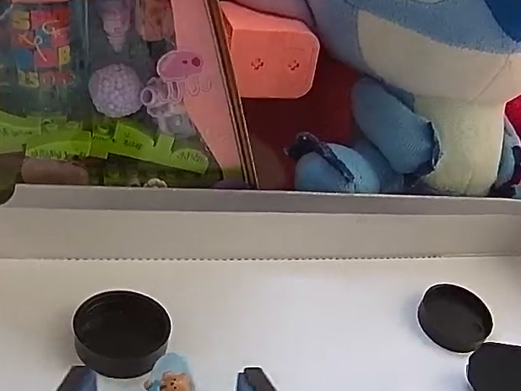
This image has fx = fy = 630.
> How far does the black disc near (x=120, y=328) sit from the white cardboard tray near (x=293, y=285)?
7.9 centimeters
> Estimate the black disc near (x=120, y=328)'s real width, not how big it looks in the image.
3.3 centimeters
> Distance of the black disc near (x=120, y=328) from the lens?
21.6 centimeters
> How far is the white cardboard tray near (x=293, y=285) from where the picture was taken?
25.5 centimeters
